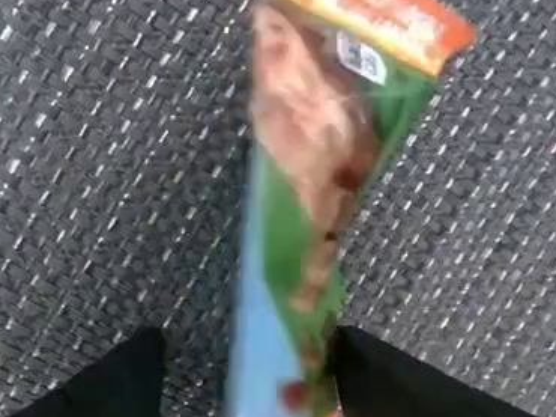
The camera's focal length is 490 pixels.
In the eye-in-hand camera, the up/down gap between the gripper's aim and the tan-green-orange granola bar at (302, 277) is 0.8 inches up.
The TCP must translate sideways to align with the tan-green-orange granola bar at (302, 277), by 0.3 inches to the right.
